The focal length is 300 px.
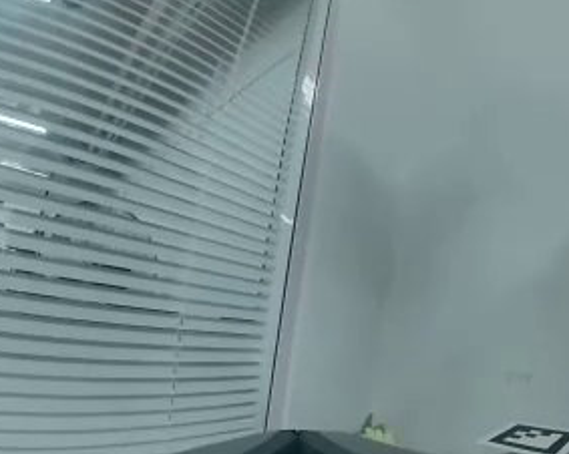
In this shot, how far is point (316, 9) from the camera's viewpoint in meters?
0.66

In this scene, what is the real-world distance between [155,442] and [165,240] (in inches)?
12.26

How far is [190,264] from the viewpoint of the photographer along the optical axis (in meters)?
0.45

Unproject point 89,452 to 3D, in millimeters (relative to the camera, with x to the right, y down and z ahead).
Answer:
(-275, 294, 306)

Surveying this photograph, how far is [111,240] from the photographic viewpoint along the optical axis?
0.39 metres

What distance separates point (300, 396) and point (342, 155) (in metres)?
0.51

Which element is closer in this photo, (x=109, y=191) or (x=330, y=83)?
(x=109, y=191)

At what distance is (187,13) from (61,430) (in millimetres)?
643

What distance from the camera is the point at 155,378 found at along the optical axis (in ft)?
1.29

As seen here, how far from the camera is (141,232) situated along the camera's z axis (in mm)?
415

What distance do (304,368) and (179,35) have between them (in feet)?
2.04

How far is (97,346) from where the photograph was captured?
1.157 ft

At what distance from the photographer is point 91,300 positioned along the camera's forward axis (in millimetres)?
361

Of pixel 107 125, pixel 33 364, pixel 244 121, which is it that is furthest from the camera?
pixel 244 121

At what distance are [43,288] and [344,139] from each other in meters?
0.61

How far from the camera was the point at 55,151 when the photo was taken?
13.37 inches

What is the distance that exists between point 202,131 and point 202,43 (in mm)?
159

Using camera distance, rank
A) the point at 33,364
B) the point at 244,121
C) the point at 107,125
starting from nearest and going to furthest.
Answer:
the point at 33,364 → the point at 107,125 → the point at 244,121

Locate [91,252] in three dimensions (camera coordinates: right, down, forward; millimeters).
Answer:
(-256, 26, 370)

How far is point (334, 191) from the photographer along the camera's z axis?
62.6 centimetres

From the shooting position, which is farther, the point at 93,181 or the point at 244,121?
the point at 244,121

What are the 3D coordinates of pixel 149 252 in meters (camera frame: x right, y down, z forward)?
(-0.193, 0.032, 0.420)

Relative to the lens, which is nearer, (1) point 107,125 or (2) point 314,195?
(1) point 107,125
